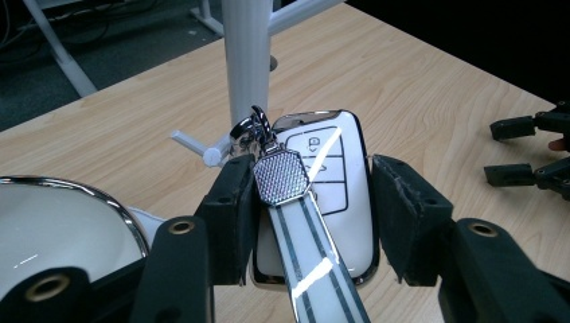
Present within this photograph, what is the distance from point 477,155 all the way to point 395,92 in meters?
0.129

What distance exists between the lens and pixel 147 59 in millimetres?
1449

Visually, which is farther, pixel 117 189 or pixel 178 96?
pixel 178 96

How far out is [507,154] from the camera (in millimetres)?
343

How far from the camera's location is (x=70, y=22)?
159.6 centimetres

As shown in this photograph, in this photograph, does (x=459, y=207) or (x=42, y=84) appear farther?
(x=42, y=84)

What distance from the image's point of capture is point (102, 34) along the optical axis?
1550 mm

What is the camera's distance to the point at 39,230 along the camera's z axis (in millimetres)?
191

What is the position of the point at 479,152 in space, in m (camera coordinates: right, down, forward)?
(0.228, -0.011, 0.341)

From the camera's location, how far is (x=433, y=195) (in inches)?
2.91

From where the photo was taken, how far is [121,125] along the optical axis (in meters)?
0.330

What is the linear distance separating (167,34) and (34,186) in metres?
1.670

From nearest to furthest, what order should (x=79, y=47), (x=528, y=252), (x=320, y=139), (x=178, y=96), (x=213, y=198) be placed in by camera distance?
(x=213, y=198) < (x=320, y=139) < (x=528, y=252) < (x=178, y=96) < (x=79, y=47)

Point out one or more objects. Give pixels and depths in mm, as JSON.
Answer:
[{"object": "car key fob", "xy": [328, 176], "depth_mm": 101}]

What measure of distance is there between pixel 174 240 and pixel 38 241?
19.6 cm

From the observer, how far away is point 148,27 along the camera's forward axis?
63.83 inches

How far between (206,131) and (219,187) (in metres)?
0.267

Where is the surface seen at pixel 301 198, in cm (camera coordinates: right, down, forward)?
(0.5, 1.1, 8.7)
